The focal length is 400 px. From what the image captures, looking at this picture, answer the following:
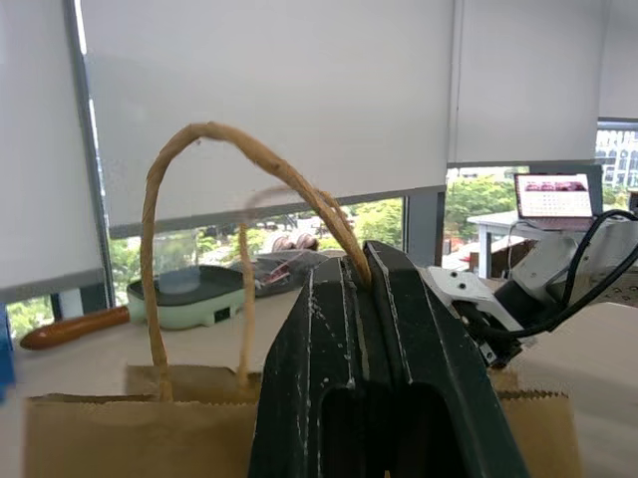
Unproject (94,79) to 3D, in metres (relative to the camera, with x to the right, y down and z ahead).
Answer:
(-0.419, -0.293, 0.713)

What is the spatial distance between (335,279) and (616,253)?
32.0cm

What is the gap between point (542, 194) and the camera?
1.35 meters

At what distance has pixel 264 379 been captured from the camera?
63 mm

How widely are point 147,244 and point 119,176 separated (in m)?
0.74

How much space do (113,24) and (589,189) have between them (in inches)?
59.44

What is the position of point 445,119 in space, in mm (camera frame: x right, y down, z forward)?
(443, -418, 1384)

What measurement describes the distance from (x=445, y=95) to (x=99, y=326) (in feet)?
4.16

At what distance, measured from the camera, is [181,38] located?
0.80m

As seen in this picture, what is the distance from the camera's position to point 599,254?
0.30 metres

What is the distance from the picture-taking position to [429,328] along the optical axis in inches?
2.51

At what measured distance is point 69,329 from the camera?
0.54 metres

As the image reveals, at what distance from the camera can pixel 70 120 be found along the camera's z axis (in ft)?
2.27

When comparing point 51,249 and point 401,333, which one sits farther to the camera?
point 51,249

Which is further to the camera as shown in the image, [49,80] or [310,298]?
[49,80]

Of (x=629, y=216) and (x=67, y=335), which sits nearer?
(x=629, y=216)

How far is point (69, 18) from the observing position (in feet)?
2.20

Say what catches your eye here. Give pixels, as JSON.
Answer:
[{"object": "windows", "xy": [278, 111]}]
